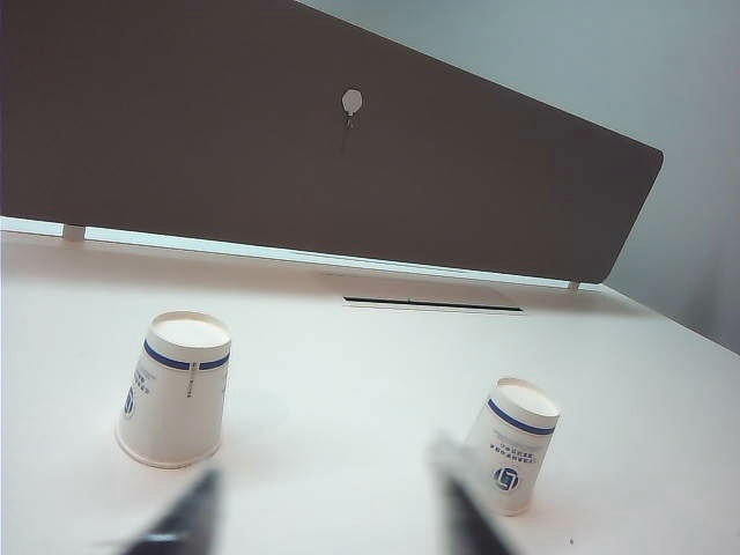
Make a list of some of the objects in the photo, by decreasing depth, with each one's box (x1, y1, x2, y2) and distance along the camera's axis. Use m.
- dark brown desk partition: [1, 0, 663, 282]; 0.682 m
- white paper cup: [466, 377, 560, 516]; 0.393 m
- white paper cup: [116, 311, 230, 468]; 0.336 m

